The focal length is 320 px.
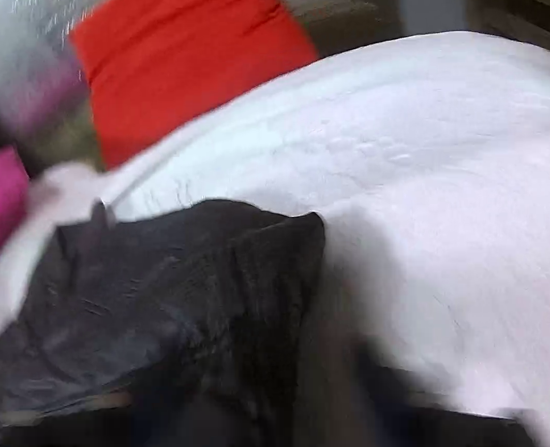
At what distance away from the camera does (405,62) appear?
0.890 ft

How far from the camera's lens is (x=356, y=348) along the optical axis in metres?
0.128

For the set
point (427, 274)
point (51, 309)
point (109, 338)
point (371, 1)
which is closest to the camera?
point (427, 274)

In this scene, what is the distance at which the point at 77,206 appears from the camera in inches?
14.74

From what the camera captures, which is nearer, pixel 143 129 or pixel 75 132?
pixel 143 129

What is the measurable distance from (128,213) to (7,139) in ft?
2.235

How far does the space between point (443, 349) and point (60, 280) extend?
1.058 feet

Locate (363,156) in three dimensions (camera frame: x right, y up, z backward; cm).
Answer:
(6.0, 4.5, -20.6)

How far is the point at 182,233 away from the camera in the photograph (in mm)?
191

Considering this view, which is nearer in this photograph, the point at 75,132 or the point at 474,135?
the point at 474,135

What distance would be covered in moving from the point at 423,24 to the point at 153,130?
0.593 metres

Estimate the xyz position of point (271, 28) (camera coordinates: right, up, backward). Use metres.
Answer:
(-0.003, 0.282, -0.399)

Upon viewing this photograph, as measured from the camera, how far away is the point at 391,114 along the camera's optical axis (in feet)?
0.737

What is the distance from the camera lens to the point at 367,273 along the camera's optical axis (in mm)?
150

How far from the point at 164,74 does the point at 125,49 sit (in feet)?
0.380

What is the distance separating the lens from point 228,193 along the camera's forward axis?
9.61 inches

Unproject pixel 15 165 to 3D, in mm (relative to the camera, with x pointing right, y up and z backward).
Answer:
(-361, 92, -333)

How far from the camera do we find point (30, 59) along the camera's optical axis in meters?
0.491

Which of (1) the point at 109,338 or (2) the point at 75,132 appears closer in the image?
(1) the point at 109,338

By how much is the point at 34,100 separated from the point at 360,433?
0.868 metres

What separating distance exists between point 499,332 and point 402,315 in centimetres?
4.6

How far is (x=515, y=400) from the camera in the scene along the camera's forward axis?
84 mm

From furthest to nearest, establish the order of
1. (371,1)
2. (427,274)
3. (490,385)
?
(371,1) → (427,274) → (490,385)
